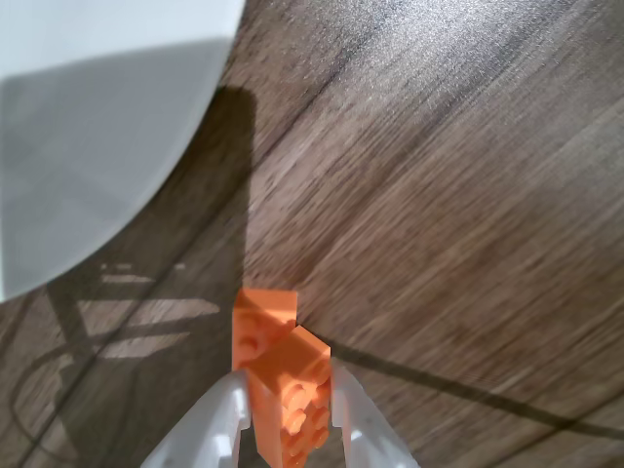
Let me know whether the spot at (390,38) is farther from the camera than 100 millimetres. Nope.
What's the range from the camera to the spot at (581,171), in millimeters? 88 millimetres.
Please tell me the depth of the spot at (487,448) as seen from the camera. Answer in millimeters. 128 millimetres.
What is the distance between the camera and the spot at (606,266), in millimeters? 98 millimetres.
How far away does the spot at (494,18) sit from the point where this was shot, in millimeters? 76 millimetres.
What's the straight distance from the spot at (386,242) over to the spot at (390,38), in millimeters? 51 millimetres.
